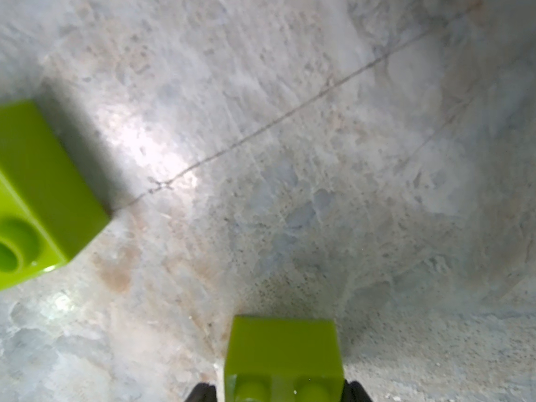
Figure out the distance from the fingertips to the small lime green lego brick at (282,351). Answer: 19 mm
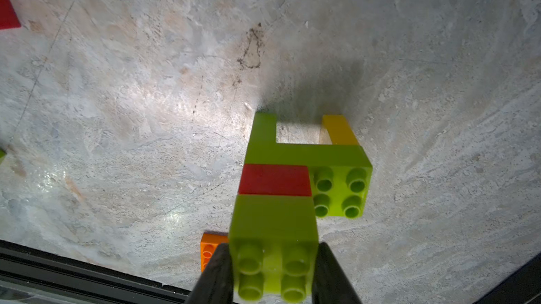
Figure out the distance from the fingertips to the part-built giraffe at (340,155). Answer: 56 mm
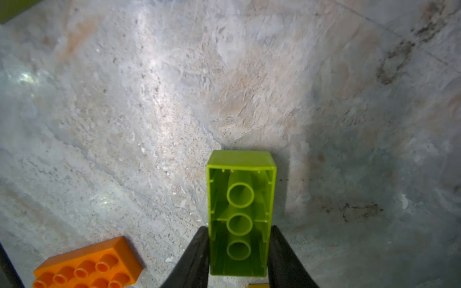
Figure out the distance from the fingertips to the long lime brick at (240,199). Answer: 24 mm
